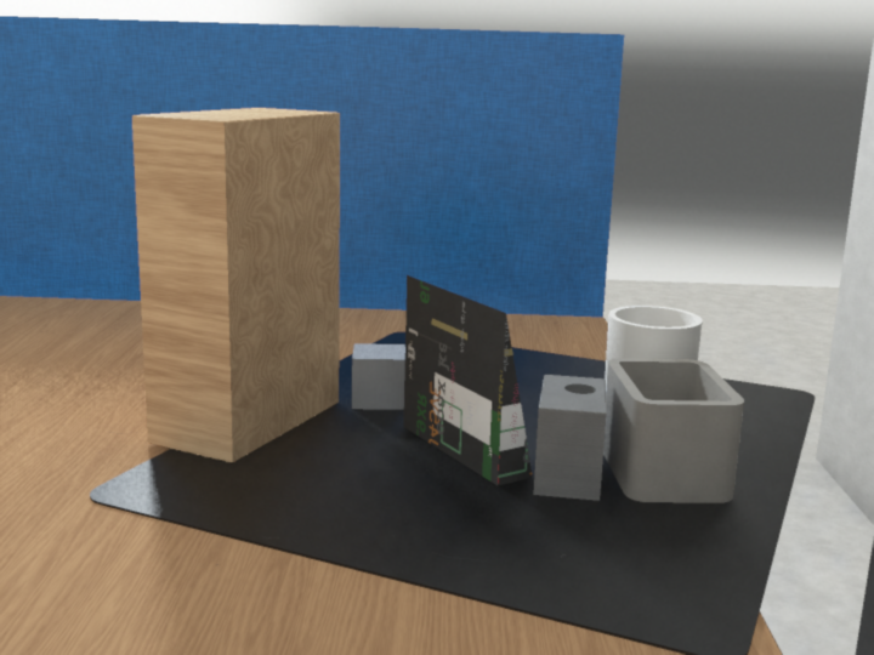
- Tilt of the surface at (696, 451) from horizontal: 90°
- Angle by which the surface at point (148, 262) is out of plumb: 0°
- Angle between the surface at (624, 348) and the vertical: 1°
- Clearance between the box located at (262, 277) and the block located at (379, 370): 0.012 metres
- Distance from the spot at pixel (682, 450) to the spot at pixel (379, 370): 0.267 metres
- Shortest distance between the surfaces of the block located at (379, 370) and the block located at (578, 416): 0.136 metres
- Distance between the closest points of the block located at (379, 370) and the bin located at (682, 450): 0.169 metres
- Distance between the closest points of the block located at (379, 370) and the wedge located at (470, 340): 0.033 metres
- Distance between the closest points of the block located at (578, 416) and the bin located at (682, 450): 0.005 metres
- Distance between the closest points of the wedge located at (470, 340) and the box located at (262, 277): 0.072 metres
